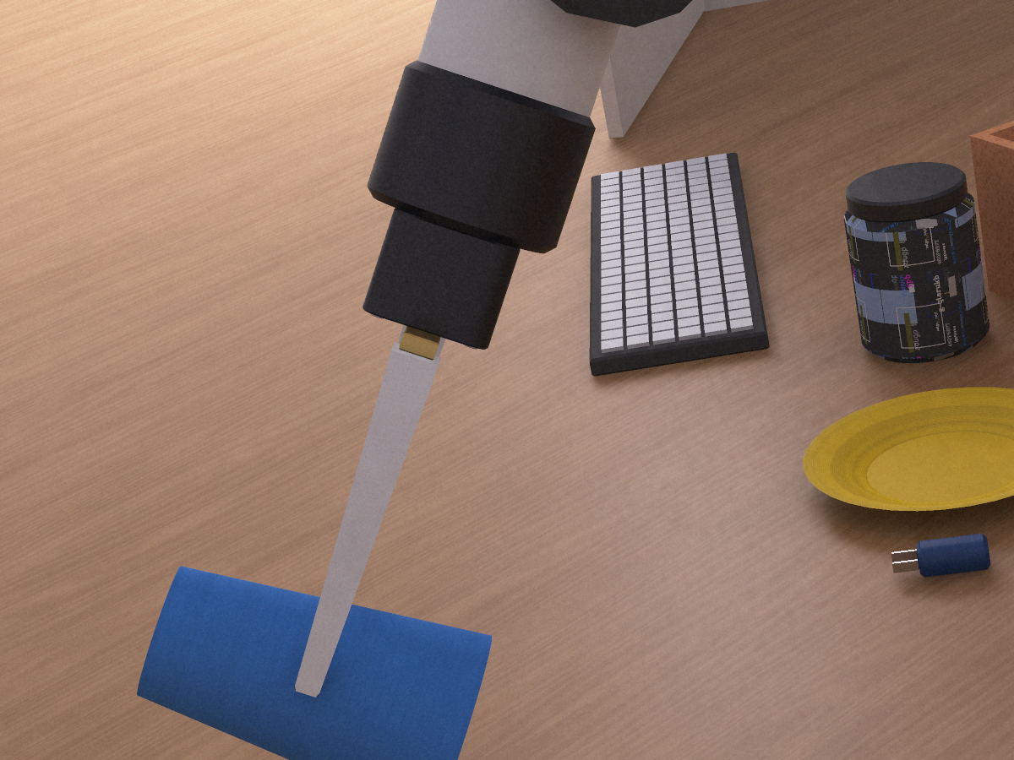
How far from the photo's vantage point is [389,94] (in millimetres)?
2667

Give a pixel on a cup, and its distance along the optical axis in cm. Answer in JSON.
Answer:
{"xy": [366, 691], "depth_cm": 86.3}

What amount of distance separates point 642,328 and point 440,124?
102.9 centimetres

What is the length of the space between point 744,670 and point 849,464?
24.1 centimetres

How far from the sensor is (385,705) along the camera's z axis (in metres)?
0.86

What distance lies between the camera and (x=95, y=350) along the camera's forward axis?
209.2 centimetres

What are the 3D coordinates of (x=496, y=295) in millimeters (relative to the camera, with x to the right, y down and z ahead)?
(-4, -28, 848)

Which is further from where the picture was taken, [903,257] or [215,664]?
[903,257]

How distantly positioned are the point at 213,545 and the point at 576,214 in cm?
61.4

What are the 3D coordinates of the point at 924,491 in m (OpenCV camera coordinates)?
(0.257, 0.068, 1.558)

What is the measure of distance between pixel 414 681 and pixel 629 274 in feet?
3.72

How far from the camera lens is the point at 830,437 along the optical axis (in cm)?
162.6

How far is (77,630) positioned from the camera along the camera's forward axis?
1.61 meters

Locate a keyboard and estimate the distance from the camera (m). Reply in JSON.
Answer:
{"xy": [672, 266], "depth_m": 1.981}

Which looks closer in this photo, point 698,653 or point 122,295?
point 698,653

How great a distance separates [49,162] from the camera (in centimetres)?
266.8

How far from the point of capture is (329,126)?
8.514 feet

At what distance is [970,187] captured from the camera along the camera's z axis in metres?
2.06

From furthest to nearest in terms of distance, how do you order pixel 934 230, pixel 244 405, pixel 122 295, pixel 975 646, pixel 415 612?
pixel 122 295, pixel 244 405, pixel 934 230, pixel 415 612, pixel 975 646
